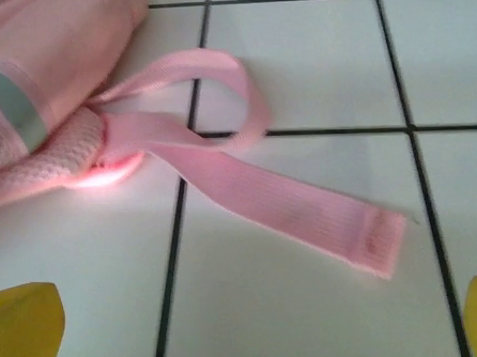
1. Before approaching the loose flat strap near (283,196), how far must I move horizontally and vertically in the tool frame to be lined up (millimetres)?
right: 11 millimetres and down: 23 millimetres
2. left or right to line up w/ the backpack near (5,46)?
left
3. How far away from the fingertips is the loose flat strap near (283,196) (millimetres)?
approximately 82 millimetres
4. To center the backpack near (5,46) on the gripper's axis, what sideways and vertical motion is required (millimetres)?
left: 91 millimetres and up: 37 millimetres
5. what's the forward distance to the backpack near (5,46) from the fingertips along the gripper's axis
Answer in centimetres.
approximately 8.3 centimetres
